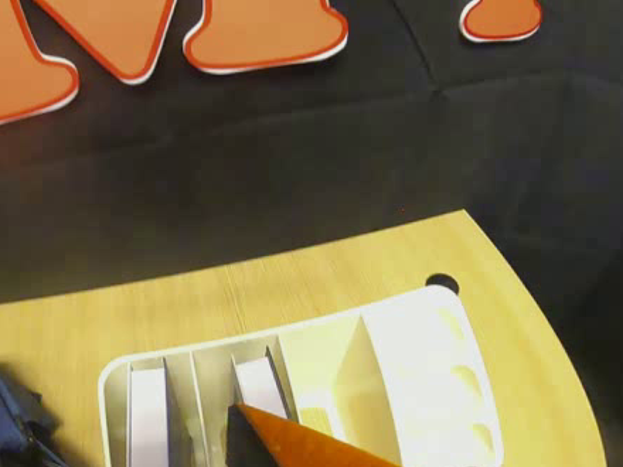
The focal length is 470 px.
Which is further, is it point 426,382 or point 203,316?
point 203,316

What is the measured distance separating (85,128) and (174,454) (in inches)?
13.21

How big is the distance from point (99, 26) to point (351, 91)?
0.273 meters

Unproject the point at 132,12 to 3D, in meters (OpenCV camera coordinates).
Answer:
(-0.119, -0.195, 0.293)

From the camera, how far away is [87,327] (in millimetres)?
561

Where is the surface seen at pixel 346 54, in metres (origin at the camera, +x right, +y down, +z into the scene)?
(0.050, -0.194, 0.427)

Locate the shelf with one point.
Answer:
[399, 371]

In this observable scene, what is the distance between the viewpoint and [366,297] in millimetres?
642

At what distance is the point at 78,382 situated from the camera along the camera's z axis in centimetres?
50.5

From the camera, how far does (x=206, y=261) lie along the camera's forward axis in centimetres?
64.8

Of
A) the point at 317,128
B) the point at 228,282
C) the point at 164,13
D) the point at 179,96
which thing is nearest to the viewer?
the point at 164,13

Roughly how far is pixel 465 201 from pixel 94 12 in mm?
685

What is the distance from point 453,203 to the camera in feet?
2.559

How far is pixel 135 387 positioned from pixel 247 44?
333 millimetres

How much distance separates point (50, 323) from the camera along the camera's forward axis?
1.828 feet

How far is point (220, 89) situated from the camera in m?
0.402

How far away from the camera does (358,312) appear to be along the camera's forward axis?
44.8cm
